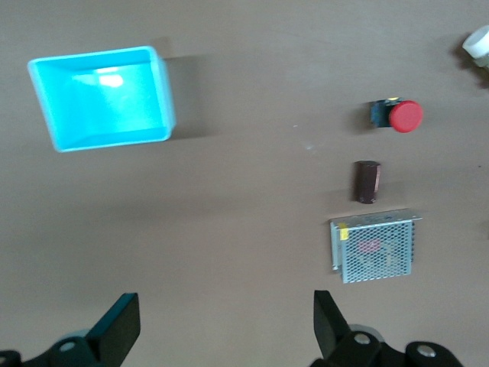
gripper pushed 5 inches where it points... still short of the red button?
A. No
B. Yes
B
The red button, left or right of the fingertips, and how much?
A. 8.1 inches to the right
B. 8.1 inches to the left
A
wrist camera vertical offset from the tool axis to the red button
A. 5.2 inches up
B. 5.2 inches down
A
